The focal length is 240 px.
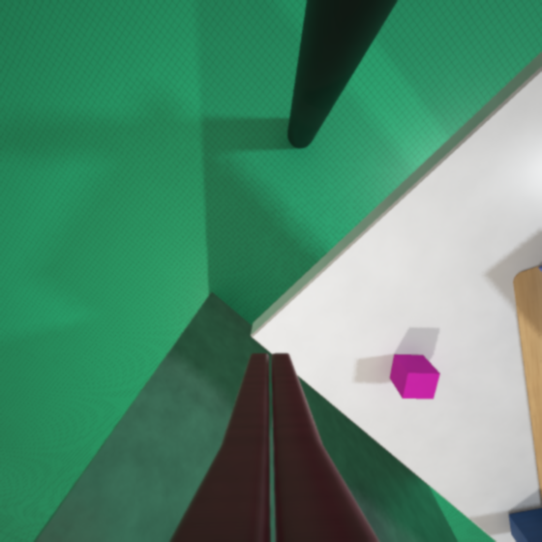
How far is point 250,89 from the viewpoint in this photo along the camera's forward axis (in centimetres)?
75.3

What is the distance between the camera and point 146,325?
3.324 feet

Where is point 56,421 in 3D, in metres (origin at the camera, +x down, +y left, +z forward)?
(0.751, 1.070, 1.187)

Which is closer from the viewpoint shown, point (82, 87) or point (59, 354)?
point (82, 87)

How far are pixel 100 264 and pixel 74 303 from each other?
224mm

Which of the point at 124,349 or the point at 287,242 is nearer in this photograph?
the point at 287,242

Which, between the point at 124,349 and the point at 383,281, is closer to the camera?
the point at 383,281

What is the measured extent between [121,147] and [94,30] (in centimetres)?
32.0

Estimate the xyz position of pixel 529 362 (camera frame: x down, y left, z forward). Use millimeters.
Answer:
(88, -248, 228)

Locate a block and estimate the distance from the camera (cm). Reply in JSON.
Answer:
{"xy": [414, 376], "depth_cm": 20.7}

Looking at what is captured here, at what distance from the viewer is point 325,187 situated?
0.832m

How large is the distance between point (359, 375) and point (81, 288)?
1.131 metres

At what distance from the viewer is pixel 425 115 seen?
29.94 inches

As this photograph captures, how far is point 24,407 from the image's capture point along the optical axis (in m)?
1.167

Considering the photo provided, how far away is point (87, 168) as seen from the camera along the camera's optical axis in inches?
32.87

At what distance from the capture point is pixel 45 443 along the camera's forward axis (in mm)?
1235

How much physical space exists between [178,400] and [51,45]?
110.6 centimetres

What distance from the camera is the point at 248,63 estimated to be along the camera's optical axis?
73.3cm
